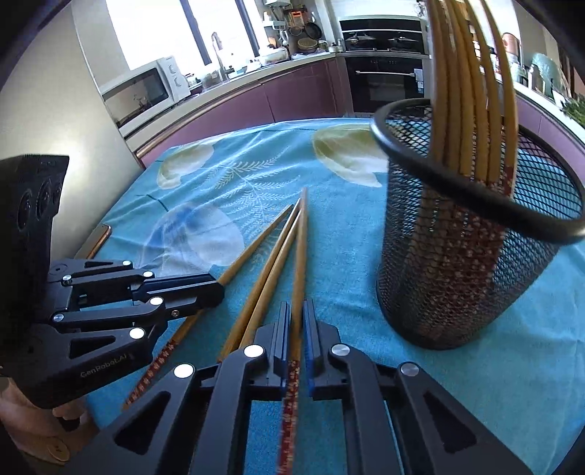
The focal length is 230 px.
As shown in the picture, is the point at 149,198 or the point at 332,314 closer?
the point at 332,314

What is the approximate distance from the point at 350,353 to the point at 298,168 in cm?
19.9

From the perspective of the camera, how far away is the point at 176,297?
0.391 ft

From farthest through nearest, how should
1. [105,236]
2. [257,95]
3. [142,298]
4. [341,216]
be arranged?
[257,95] > [105,236] > [341,216] > [142,298]

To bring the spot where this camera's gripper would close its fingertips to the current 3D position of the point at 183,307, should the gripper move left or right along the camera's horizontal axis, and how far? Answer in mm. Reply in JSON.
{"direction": "left", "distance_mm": 65}

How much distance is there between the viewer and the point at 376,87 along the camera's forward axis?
1.641m

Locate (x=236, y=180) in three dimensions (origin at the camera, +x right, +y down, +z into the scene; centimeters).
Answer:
(-6.7, -8.3, 24.4)

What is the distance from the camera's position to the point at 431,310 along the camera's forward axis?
8.4cm

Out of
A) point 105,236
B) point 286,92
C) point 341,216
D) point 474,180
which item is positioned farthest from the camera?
point 286,92

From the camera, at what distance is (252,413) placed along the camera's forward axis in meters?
0.096

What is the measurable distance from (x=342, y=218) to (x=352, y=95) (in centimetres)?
233.8

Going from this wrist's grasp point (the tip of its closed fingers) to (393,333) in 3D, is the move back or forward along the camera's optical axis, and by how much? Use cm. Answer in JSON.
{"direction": "back", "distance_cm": 2.1}

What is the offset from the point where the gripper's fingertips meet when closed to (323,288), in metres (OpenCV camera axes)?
(0.017, -0.015, 0.006)

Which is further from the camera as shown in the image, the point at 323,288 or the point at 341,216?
the point at 341,216

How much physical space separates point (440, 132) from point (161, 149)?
712mm

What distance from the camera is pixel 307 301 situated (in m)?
0.114

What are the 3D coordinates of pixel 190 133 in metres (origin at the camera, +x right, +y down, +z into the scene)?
(-0.350, -0.403, 0.620)

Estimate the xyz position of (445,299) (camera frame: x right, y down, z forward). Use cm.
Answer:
(6.3, 1.9, 7.7)

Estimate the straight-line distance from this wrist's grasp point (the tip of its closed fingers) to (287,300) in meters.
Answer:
0.011

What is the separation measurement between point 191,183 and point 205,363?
9.44 inches

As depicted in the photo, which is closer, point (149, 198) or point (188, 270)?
point (188, 270)

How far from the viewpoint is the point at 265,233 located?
17.6cm

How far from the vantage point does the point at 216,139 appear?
0.333 m

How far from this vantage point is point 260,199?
21.0 cm

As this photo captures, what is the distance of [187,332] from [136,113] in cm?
89.4

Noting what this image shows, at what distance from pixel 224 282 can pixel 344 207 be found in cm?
11.0

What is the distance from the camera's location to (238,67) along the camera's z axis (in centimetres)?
120.2
